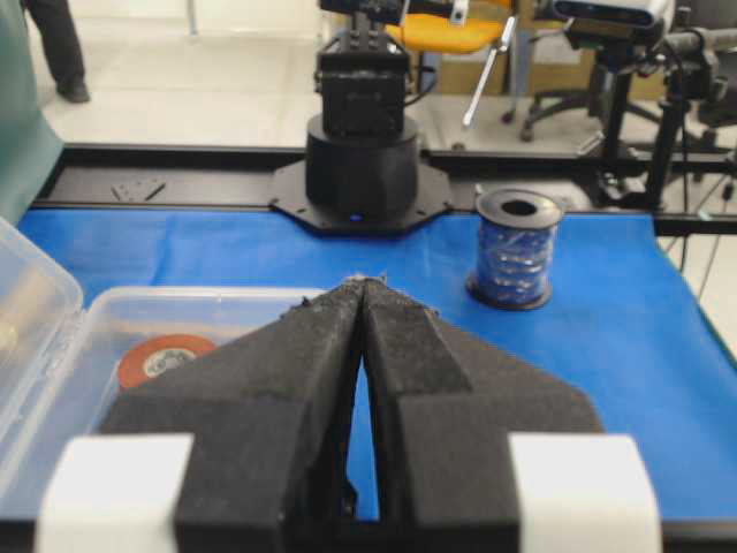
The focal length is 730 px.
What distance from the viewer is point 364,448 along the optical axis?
0.472 meters

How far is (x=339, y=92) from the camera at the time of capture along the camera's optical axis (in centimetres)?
68.7

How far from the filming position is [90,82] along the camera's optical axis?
3336 millimetres

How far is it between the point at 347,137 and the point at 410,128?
0.067 m

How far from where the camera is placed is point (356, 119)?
0.703 metres

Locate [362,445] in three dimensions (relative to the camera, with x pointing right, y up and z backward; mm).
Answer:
(4, -112, -475)

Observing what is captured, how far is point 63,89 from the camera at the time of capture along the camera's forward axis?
10.171 feet

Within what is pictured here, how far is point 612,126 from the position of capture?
903 mm

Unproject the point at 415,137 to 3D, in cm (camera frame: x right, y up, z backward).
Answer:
(6.0, 13.4, -73.3)

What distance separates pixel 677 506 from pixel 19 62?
2.247 feet

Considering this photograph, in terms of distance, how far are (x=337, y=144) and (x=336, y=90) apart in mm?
52

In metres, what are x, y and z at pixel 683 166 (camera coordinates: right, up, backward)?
(0.399, 0.128, -0.888)

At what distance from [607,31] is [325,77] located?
24.8 centimetres

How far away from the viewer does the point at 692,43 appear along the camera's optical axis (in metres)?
0.744

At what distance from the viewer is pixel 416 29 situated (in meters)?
2.473

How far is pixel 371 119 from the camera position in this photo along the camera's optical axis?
70.3cm
